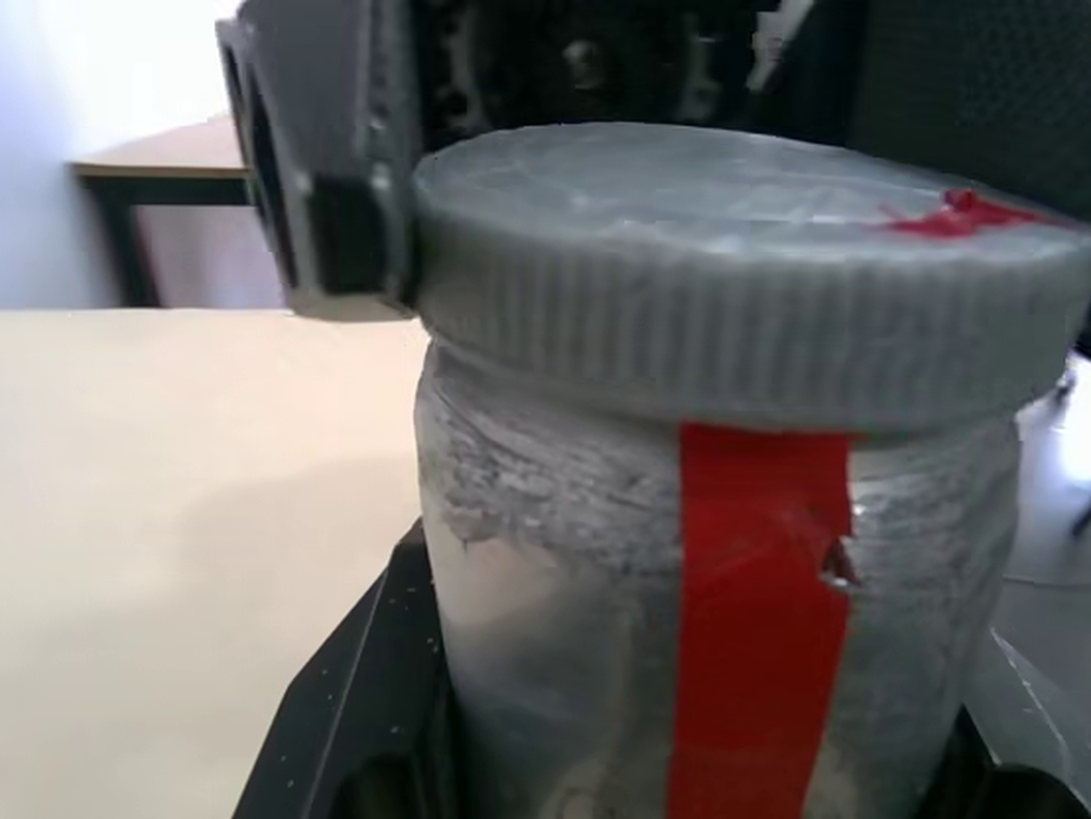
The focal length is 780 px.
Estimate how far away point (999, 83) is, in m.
0.060
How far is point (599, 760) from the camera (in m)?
0.057
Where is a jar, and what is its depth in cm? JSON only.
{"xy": [642, 294], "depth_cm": 5.1}
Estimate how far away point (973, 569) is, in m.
0.057
